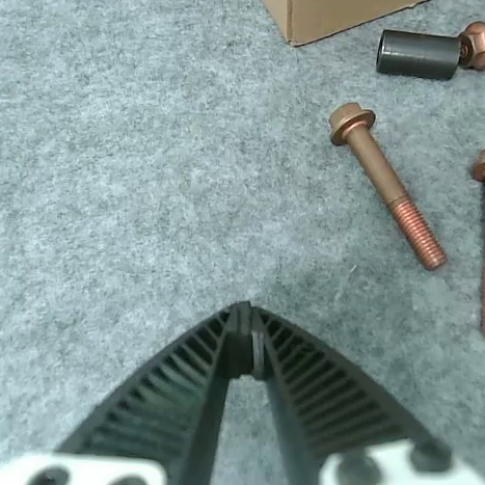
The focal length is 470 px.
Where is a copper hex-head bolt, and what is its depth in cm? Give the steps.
Pixel: (350, 122)
Edge pixels: (341, 106), (421, 263)
Apparent span = sqrt((421 - 341)^2 + (263 - 106)^2) = 176 px
Physical span ≈ 7.2 cm
Depth = focal length * physical span / apparent span = 470 * 7.2 / 176 = 19.2 cm
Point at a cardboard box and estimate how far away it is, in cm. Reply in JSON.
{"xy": [308, 12], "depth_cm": 20.9}
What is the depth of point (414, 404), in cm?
16.1
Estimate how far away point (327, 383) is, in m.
0.10
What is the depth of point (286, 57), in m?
0.23
